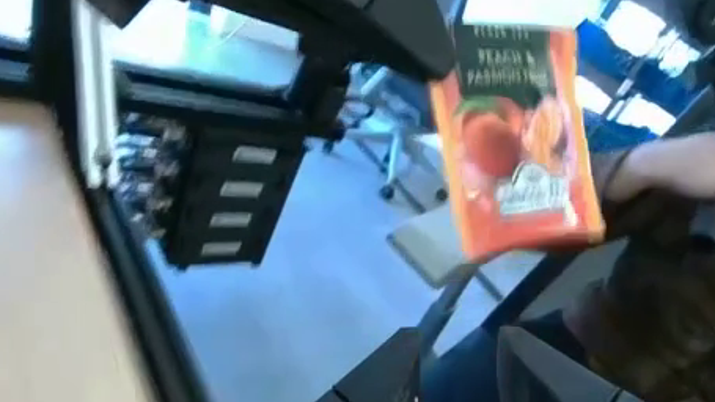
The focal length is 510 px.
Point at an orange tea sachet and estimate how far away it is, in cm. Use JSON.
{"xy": [508, 115], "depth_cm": 17.3}
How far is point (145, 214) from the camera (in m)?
0.511
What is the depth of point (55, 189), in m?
0.343
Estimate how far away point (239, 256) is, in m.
0.599
